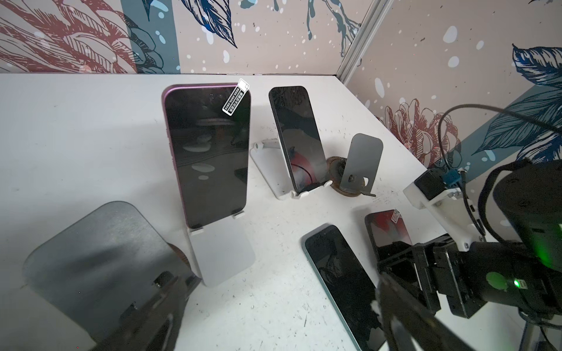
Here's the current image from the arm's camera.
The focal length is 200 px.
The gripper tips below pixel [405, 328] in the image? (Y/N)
N.
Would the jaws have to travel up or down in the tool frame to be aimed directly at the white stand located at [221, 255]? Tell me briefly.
Move the gripper down.
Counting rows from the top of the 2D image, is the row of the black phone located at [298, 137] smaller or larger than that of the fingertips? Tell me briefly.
The row number is smaller for the black phone located at [298, 137].
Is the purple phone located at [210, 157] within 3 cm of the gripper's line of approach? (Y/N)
N.
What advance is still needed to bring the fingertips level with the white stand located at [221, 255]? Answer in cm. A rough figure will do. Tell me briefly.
The white stand located at [221, 255] is 12 cm ahead.
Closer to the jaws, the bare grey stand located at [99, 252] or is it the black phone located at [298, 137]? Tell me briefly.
The bare grey stand — that one's closer.
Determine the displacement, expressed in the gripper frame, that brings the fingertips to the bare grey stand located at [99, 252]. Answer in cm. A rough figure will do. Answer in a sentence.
Go 13 cm to the left, 3 cm down and 5 cm forward.
